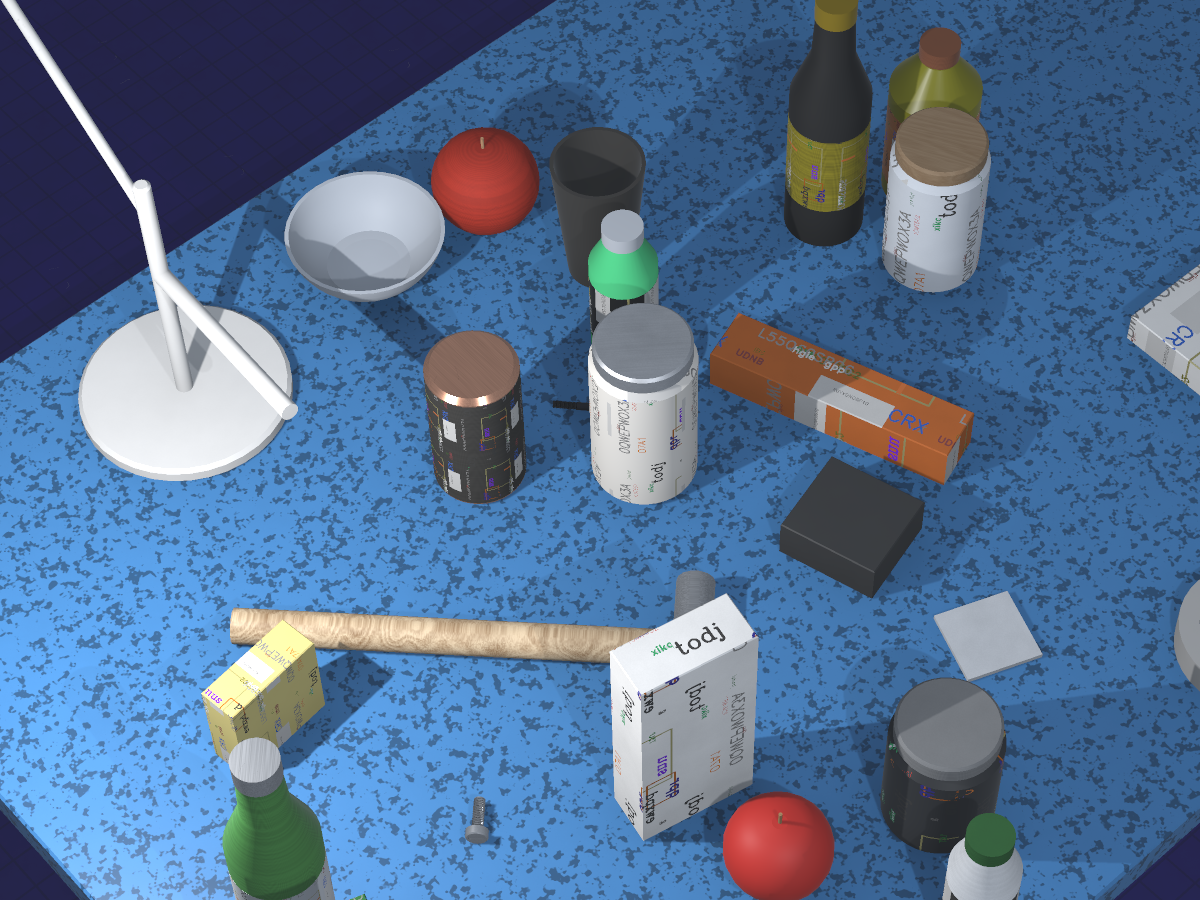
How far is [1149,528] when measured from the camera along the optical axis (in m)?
2.084

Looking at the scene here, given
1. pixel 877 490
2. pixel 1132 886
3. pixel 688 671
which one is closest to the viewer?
pixel 688 671

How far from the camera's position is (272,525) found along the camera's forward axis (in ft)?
6.891

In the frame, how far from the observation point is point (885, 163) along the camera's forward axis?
224.9cm

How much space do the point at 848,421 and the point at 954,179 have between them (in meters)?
0.187

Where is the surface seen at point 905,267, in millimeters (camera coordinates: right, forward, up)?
(225, 2193, 134)

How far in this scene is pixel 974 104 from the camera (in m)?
2.179

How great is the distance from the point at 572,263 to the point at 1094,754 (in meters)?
0.539

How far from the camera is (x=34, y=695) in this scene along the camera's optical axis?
2.021m

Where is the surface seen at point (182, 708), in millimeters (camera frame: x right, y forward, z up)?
(-282, 2013, -175)

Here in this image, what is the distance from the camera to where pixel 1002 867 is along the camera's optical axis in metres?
1.803

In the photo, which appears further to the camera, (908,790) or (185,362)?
(185,362)

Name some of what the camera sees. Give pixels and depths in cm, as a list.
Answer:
- box [265,692]: 193.4 cm
- bolt [477,825]: 193.8 cm

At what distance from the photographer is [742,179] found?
228.2cm

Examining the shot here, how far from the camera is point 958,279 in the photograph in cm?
220.1

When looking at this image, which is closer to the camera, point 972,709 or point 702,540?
point 972,709

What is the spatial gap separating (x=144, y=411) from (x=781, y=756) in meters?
0.530

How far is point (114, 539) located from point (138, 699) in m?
0.135
